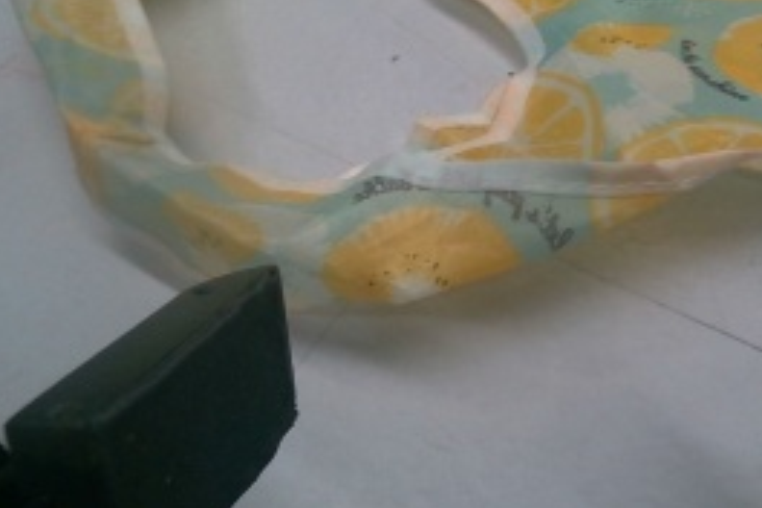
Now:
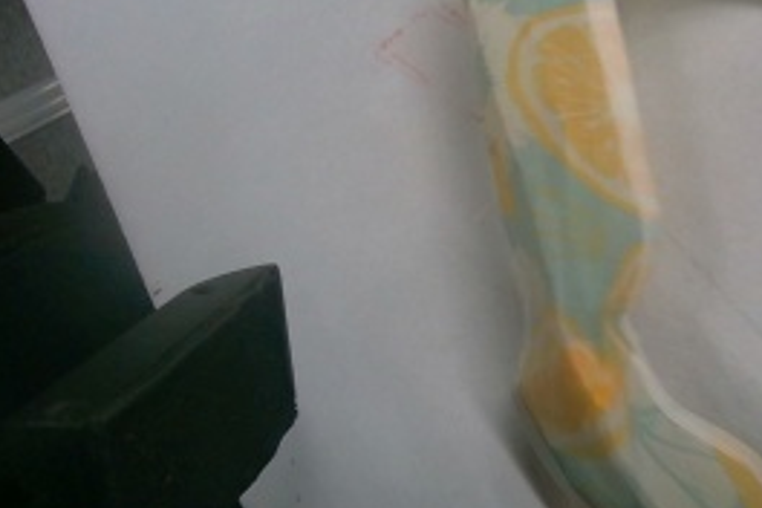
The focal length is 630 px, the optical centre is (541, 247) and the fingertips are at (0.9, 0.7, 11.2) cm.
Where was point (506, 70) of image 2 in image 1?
[31, 8]
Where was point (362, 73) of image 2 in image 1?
out of view
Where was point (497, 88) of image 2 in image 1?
[30, 22]
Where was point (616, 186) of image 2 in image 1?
[121, 53]
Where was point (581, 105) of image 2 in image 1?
[94, 18]
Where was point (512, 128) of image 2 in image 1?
[32, 34]
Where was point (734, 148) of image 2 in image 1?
[264, 46]
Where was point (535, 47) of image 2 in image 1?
out of view
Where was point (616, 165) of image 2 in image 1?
[122, 44]
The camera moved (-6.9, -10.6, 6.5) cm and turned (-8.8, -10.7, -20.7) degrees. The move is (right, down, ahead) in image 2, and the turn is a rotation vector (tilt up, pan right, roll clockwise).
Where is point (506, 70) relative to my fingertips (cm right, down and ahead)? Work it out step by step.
Same point in image 1: (31, 8)
Lens distortion: small
Without the rotation = (31, 8) rotated by (8.8, 10.7, 20.7) degrees = (291, -220)
Shift in y = -220 − 70 = -290 px
Pixels from centre = -220 − 247 = -467 px
Depth = (focal length × move down − pixels from centre × move ahead) ÷ shift = (630 × (-10.6) − (-467) × 6.5) ÷ (-290) = (-6678 − (-3035.5)) ÷ (-290) = -3642.5 ÷ (-290) = 12.6 cm
Right of the camera = (x − centre x) × depth ÷ focal length = (506 − 541) × 12.6 ÷ 630 = -0.7 cm
Down from the camera = (y − centre y) × depth ÷ focal length = (70 − 247) × 12.6 ÷ 630 = -3.5 cm
Offset = (right, down, depth) − fingertips = (-0.7, -3.5, 12.6) − (0.9, 0.7, 11.2) = (-1.6, -4.2, 1.4) cm
Between the fingers? no
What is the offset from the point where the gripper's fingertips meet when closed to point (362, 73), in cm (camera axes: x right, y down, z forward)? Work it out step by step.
Same point in image 1: out of view, so can't triangulate
Depth ≈ 18.0 cm
Right of the camera = (x − centre x) × depth ÷ focal length = (362 − 541) × 18.0 ÷ 630 = -5.1 cm
Down from the camera = (y − centre y) × depth ÷ focal length = (73 − 247) × 18.0 ÷ 630 = -5.0 cm
Offset = (right, down, depth) − fingertips = (-5.1, -5.0, 18.0) − (0.9, 0.7, 11.2) = (-6.0, -5.7, 6.8) cm
Between the fingers? no
